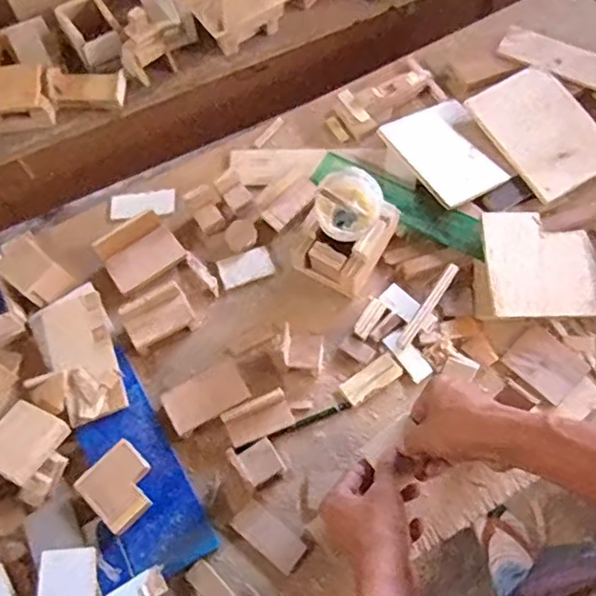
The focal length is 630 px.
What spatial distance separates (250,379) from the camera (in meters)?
0.674

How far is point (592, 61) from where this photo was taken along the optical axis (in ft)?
2.618

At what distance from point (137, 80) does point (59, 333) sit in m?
0.343

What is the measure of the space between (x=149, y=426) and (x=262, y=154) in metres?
0.355

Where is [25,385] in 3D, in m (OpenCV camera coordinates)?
(-0.287, 0.092, 0.658)

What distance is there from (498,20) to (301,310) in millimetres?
498

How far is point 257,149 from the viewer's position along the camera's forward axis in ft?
2.556

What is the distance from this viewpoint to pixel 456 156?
752 millimetres

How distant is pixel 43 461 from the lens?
2.021 feet

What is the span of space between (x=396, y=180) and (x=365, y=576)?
1.485 feet

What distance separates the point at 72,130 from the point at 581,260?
24.79 inches

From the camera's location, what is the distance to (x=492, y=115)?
0.753m

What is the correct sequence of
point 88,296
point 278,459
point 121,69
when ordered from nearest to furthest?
point 278,459
point 88,296
point 121,69

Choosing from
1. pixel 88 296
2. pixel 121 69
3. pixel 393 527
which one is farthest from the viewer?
pixel 121 69

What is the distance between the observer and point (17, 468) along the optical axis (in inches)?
23.75

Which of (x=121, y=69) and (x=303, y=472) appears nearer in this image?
(x=303, y=472)

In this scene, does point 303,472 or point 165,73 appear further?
point 165,73

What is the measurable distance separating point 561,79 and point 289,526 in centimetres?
62.7

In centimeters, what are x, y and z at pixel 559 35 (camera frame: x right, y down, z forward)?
(35.5, -35.6, 84.9)

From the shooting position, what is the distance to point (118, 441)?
24.67 inches

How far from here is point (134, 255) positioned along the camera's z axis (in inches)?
28.41

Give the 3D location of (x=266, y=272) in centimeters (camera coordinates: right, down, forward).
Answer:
(-3.7, -2.9, 72.2)

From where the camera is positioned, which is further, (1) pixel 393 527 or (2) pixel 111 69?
(2) pixel 111 69
